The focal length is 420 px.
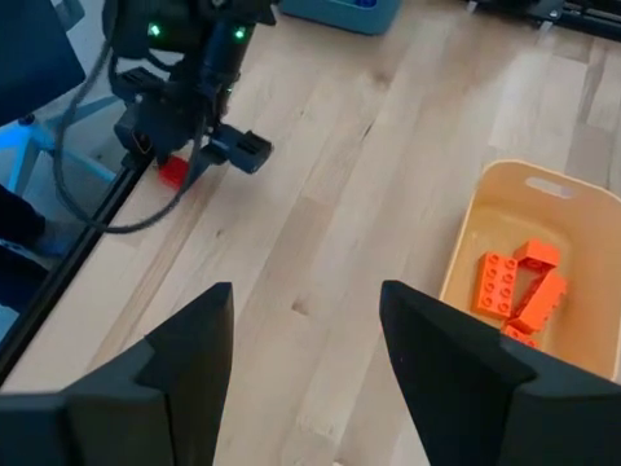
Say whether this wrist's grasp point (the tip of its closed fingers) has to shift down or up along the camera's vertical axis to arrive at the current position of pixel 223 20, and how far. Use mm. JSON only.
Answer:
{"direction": "up", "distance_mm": 202}

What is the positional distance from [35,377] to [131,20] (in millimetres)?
366

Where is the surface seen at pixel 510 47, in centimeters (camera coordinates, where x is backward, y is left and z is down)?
(-62.4, -28.9, -27.0)

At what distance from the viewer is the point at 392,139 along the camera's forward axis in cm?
54.9

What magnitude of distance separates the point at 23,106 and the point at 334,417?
3.328 ft

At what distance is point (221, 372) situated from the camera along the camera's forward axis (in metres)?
0.086

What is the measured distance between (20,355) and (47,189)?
1184 mm

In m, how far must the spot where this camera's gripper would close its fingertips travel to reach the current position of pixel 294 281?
0.357

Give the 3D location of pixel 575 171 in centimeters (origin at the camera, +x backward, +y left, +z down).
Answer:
(-53.8, -32.6, -7.6)

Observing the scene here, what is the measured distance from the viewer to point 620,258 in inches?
16.30

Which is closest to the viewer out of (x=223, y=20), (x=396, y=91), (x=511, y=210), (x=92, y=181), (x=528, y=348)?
(x=528, y=348)

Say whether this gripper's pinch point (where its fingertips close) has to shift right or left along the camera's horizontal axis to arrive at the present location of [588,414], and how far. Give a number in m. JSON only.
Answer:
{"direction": "right", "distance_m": 0.030}

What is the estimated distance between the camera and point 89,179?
1450mm

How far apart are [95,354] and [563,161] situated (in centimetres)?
59.9

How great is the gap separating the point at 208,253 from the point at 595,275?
1.320ft

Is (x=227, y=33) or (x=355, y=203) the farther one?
(x=355, y=203)

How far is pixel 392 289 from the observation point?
10.4cm

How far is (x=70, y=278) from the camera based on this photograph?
1.491ft

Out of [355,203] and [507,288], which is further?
[355,203]

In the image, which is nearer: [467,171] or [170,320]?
[170,320]

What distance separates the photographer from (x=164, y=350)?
6.6cm

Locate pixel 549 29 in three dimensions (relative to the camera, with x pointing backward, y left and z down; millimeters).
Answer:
(-641, -353, -303)

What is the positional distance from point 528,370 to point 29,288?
1.352m

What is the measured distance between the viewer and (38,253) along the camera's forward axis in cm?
130.9

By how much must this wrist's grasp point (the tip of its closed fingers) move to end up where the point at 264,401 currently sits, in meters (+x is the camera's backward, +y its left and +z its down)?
(-0.304, 0.048, 0.151)

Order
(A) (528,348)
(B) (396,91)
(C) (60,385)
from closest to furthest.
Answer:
(A) (528,348) < (C) (60,385) < (B) (396,91)

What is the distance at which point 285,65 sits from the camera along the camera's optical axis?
1.960ft
